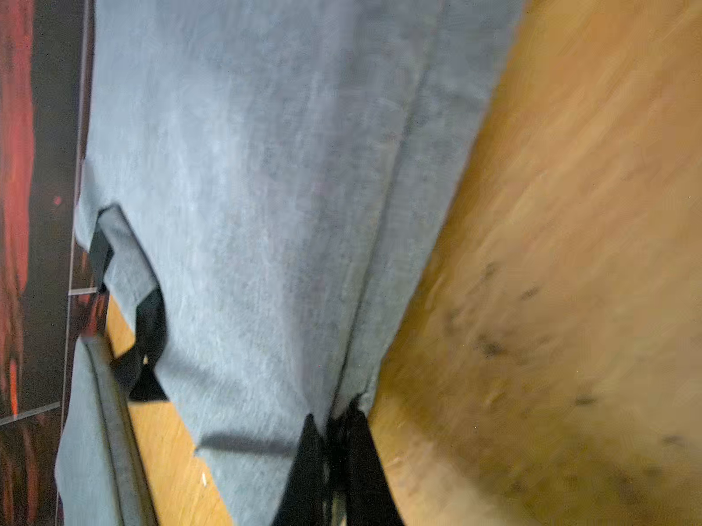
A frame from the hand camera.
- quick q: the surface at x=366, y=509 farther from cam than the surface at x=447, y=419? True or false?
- false
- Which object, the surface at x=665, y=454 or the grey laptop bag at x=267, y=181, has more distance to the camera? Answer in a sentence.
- The grey laptop bag at x=267, y=181 is farther.
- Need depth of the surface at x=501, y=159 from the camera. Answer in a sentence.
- The camera is 81 mm from the surface at x=501, y=159.
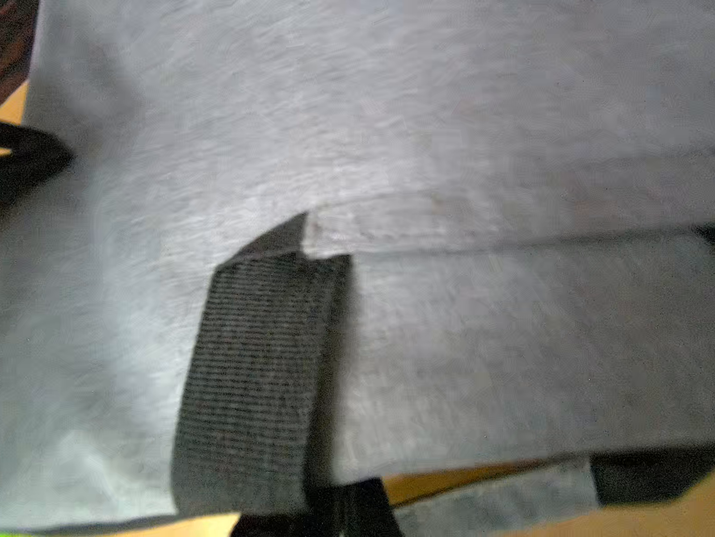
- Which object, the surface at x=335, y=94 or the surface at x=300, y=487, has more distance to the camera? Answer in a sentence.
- The surface at x=335, y=94 is farther.
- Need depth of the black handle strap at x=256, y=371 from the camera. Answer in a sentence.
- The camera is 68 mm from the black handle strap at x=256, y=371.
